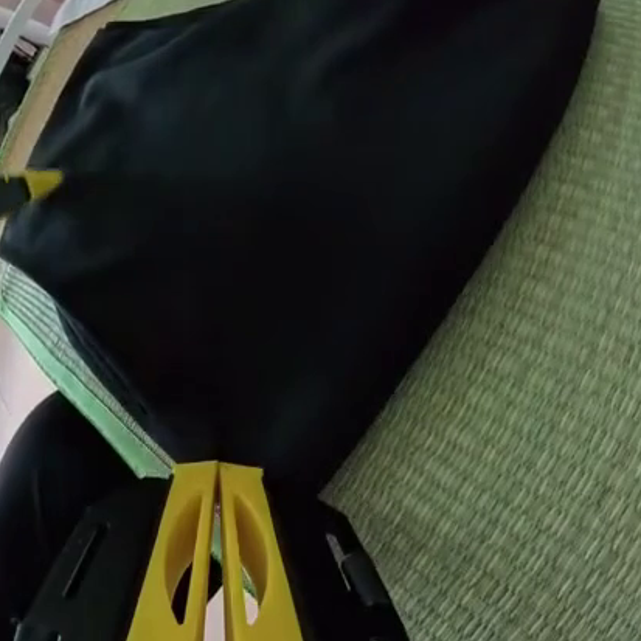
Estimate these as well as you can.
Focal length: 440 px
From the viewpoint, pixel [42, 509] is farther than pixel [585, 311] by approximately 0.112 meters.
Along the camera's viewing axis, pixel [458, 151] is 0.196 meters out.
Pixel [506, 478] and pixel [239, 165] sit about 0.219 meters from each other.
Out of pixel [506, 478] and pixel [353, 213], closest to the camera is pixel [506, 478].
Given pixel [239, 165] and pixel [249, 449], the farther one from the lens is pixel [239, 165].
